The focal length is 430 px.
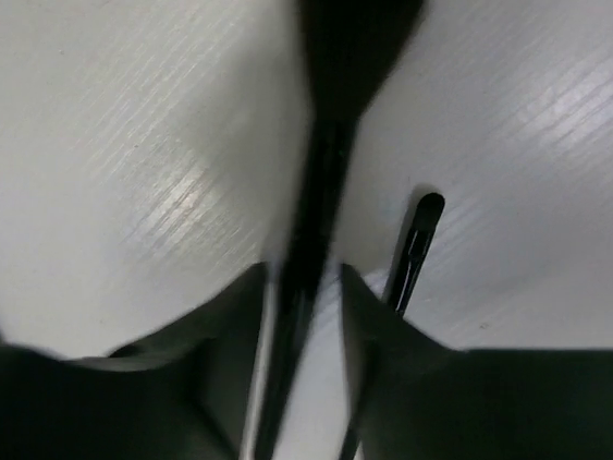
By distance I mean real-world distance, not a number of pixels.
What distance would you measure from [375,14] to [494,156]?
55 millimetres

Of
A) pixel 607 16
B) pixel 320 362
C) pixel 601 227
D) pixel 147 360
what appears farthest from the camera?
pixel 320 362

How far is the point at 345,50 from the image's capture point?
116 mm

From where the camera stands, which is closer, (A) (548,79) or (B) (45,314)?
(A) (548,79)

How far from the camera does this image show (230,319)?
96 mm

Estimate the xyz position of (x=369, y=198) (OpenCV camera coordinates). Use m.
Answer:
(0.020, -0.010, 0.136)

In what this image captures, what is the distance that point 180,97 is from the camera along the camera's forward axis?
12.8 centimetres

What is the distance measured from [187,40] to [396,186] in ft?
0.25

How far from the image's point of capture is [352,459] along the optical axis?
0.611ft

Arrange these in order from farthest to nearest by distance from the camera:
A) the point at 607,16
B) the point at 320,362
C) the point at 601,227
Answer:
the point at 320,362, the point at 601,227, the point at 607,16

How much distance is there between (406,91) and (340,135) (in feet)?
0.08

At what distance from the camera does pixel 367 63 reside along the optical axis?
117 millimetres

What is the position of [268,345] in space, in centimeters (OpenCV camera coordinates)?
(-1.5, 4.4, 16.5)

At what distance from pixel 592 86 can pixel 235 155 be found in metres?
0.11

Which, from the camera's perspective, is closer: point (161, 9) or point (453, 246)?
point (161, 9)

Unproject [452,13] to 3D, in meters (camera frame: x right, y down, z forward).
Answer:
(0.039, -0.058, 0.112)

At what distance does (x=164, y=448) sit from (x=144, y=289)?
0.10 metres

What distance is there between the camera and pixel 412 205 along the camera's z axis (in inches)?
5.36

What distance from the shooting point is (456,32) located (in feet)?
0.37

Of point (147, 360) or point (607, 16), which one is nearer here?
point (147, 360)

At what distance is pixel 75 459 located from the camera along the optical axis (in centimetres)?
4.3

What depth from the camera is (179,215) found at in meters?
0.14

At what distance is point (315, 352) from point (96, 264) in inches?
3.43
